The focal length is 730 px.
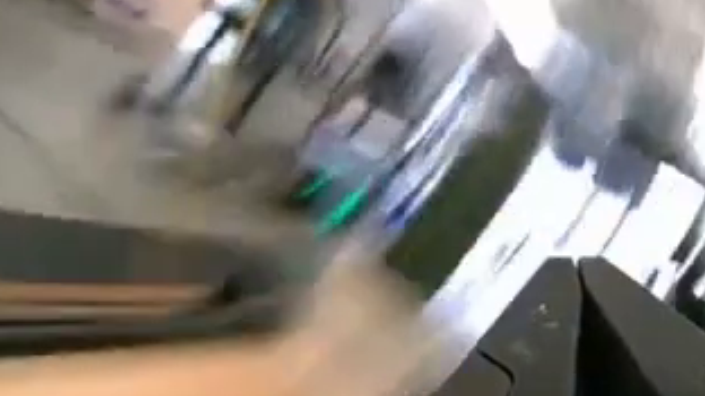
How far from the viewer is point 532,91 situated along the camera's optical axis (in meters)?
3.056

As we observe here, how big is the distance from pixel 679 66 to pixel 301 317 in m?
2.553

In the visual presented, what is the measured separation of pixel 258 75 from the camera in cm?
351.9

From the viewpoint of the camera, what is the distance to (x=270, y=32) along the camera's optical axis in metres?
3.513

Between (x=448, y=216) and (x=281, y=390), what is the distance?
21.5 centimetres

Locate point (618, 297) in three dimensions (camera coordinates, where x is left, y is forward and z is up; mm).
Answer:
(-32, 85, -12)

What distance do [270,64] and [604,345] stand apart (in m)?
3.513

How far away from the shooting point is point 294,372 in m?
0.675

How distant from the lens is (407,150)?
130.40 inches

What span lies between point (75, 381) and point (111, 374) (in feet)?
0.135

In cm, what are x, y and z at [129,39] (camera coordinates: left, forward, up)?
(100.0, 360.4, 73.3)

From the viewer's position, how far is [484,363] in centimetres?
7.1

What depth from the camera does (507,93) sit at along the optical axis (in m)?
3.153

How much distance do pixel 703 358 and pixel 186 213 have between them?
3543 millimetres

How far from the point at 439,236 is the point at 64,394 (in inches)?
12.91

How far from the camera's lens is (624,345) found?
72 millimetres

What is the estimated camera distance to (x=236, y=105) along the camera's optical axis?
3.534m

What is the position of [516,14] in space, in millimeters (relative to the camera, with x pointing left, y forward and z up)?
(-713, 3105, 801)
